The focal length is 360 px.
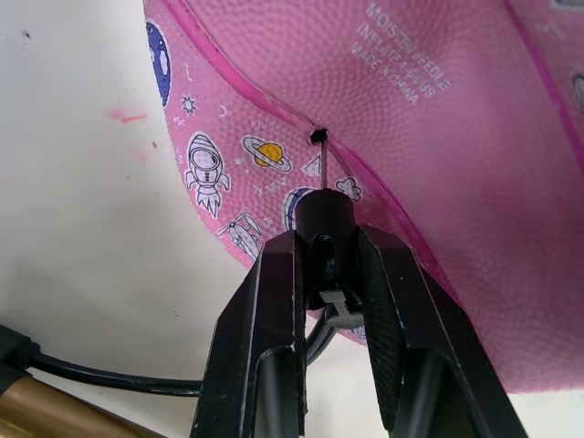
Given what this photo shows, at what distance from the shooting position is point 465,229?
3.65 inches

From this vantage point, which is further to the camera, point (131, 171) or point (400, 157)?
point (131, 171)

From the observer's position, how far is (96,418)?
0.551 ft

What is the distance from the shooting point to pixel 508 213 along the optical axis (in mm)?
84

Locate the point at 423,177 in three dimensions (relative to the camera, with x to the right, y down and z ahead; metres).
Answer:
(0.036, -0.011, 0.097)

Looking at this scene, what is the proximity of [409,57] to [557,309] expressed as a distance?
6.3 centimetres

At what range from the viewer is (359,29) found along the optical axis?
7.8 cm

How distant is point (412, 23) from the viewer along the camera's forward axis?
0.243ft

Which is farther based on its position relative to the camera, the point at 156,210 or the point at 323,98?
the point at 156,210

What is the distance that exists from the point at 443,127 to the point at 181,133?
0.246ft

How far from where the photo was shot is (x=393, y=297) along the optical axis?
66mm

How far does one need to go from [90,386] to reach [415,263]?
20.3cm

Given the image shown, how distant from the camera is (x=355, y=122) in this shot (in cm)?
9.6

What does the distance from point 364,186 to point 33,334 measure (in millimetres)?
205

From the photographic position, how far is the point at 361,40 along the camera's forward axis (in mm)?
80

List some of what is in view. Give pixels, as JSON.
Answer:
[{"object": "needle", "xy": [322, 166]}]

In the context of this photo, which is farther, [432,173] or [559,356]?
[432,173]

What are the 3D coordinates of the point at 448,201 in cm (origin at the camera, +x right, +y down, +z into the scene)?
(4.2, -0.5, 9.6)
